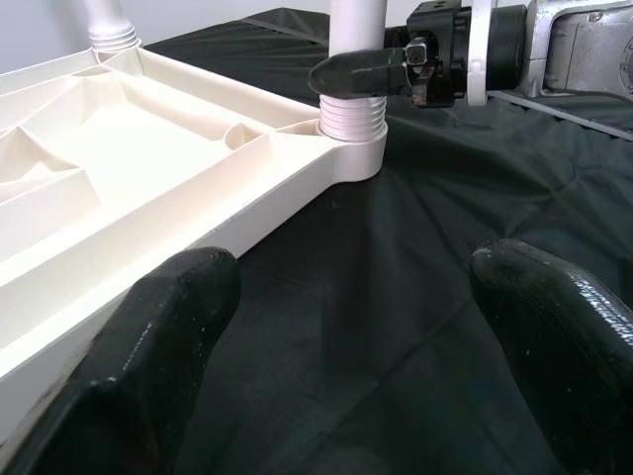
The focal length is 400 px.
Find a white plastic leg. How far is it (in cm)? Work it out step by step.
Pixel: (111, 30)
Opposite edges: (88, 27), (128, 21)
Apparent size = sqrt((128 - 88)^2 + (27 - 21)^2) = 40 px
Actual size ≈ 4.1 cm
Depth = focal length * actual size / apparent size = 400 * 4.1 / 40 = 41.0 cm
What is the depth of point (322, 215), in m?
0.26
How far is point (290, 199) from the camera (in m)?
0.25
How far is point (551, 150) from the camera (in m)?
0.32
